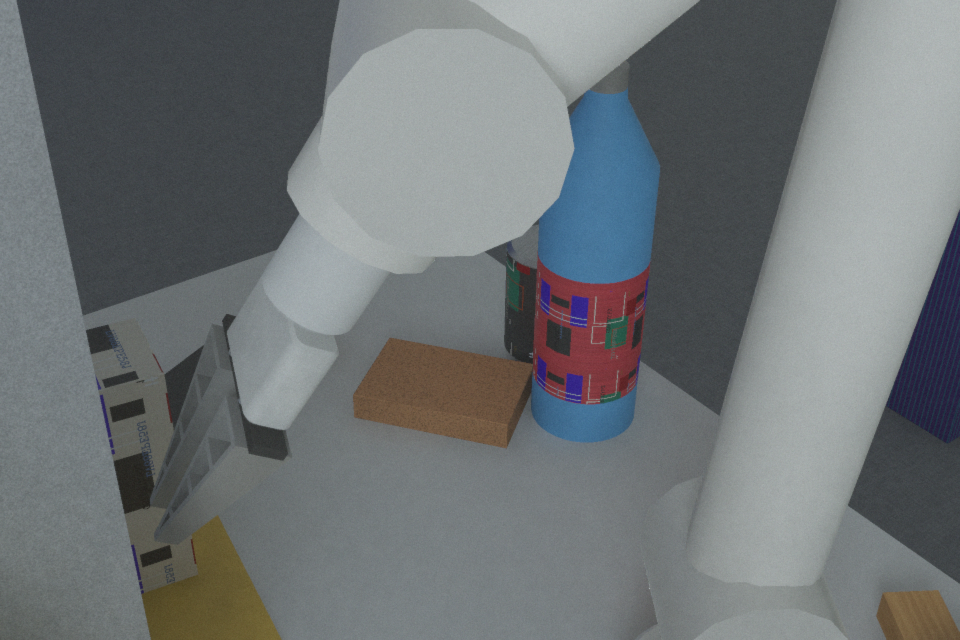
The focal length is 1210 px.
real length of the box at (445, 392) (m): 0.137
